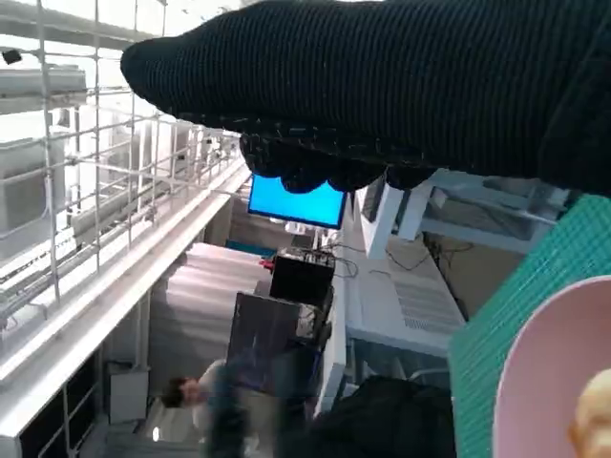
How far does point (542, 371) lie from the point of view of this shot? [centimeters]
24.4
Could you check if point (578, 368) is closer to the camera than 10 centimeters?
No.
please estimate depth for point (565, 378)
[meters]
0.239
